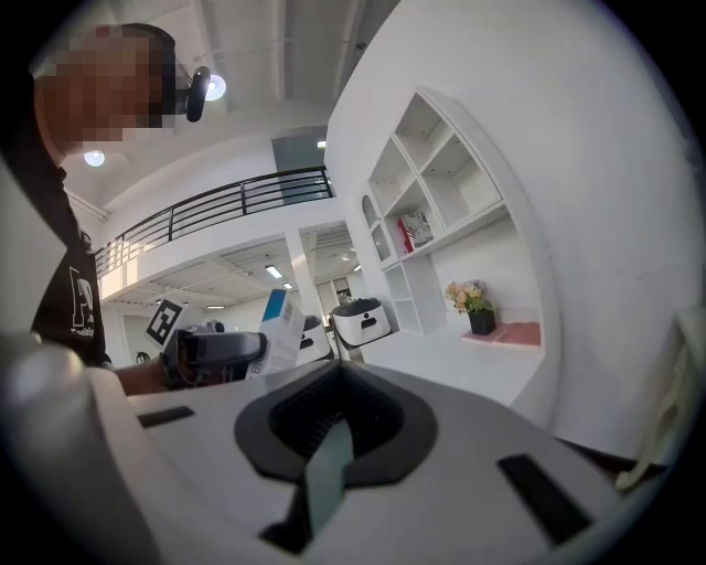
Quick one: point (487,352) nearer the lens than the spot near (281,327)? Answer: No
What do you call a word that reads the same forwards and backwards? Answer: A palindrome
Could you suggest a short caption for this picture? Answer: Fisheye view of a bright white room with shelves
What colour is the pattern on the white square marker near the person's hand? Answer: Black
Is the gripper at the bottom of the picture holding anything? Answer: No, it doesn't appear to be holding anything.
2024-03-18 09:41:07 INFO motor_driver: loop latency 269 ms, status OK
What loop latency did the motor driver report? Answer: The motor driver reported a loop latency of 269 ms.
